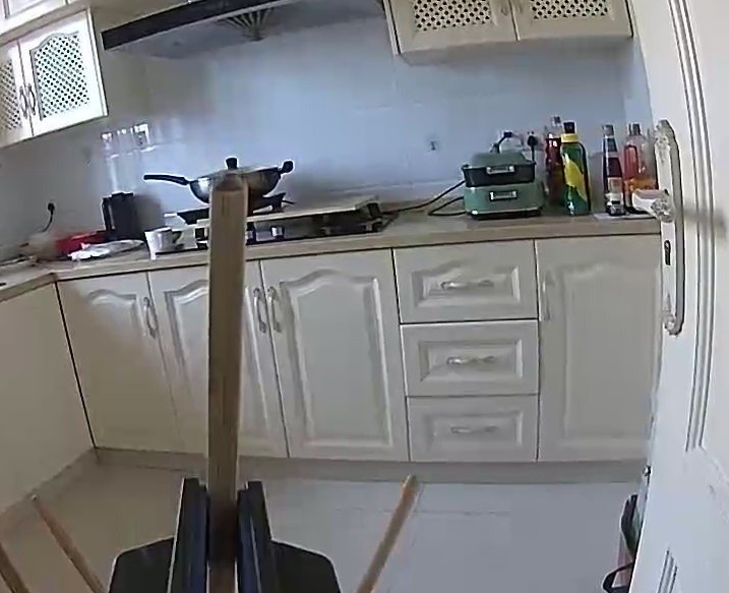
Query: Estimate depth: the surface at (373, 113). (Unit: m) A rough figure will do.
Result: 2.08 m.
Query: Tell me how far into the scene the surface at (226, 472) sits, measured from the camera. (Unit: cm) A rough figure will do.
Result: 11 cm from the camera.
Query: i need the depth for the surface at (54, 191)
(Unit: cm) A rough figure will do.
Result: About 241 cm from the camera.
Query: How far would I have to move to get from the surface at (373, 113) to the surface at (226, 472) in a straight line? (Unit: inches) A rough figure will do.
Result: Around 82 in.
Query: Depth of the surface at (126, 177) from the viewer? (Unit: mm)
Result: Roughly 2322 mm from the viewpoint.
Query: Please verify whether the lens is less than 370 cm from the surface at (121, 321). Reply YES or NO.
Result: YES
